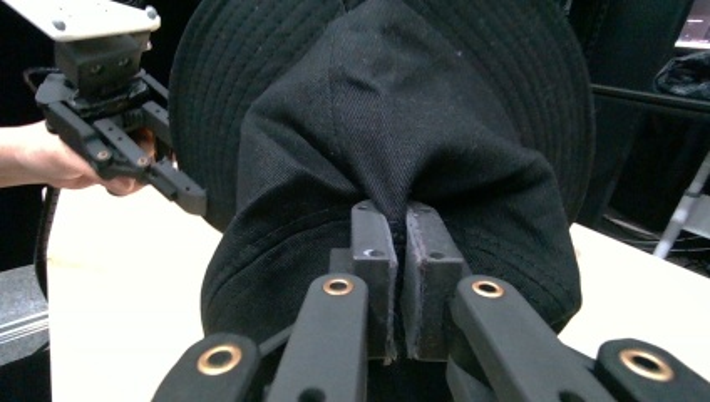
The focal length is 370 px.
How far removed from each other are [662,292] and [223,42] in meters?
0.48

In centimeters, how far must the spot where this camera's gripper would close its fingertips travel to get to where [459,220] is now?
2.4

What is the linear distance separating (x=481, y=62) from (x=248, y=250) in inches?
4.42

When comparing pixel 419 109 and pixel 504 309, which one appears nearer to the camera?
pixel 504 309

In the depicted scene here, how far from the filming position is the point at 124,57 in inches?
10.04

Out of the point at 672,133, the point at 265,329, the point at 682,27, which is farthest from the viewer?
the point at 672,133

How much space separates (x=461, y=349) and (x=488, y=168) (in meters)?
0.05

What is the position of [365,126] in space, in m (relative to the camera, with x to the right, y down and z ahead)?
(0.003, -0.021, 0.104)

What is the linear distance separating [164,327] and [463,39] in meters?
0.33

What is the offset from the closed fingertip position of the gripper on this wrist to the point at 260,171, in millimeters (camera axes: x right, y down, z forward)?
(-38, -16, 1)

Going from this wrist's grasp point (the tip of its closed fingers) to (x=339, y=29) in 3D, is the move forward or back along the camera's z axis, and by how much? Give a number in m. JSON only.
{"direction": "forward", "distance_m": 0.023}

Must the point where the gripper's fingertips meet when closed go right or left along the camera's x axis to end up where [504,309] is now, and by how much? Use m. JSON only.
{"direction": "right", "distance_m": 0.017}

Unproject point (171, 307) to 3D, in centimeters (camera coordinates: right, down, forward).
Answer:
(-17.4, 10.1, 34.5)

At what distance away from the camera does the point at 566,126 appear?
16.4cm

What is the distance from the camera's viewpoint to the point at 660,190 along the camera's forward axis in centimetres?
171.8

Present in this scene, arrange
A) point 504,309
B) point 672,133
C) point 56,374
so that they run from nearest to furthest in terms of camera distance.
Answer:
1. point 504,309
2. point 56,374
3. point 672,133

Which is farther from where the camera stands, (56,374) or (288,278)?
(56,374)

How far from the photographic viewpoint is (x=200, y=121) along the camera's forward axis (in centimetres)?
20.0

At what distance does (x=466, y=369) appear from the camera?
71mm

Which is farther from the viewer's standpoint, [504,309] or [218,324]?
[218,324]

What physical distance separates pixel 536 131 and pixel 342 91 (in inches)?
3.82

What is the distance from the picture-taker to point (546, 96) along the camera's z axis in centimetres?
15.6

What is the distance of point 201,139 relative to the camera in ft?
0.68

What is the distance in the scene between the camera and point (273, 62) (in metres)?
0.17

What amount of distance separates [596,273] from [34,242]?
1.45 m

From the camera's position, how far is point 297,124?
0.12 m

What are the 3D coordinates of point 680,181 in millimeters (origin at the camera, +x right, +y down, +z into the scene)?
(1462, -86, 1620)
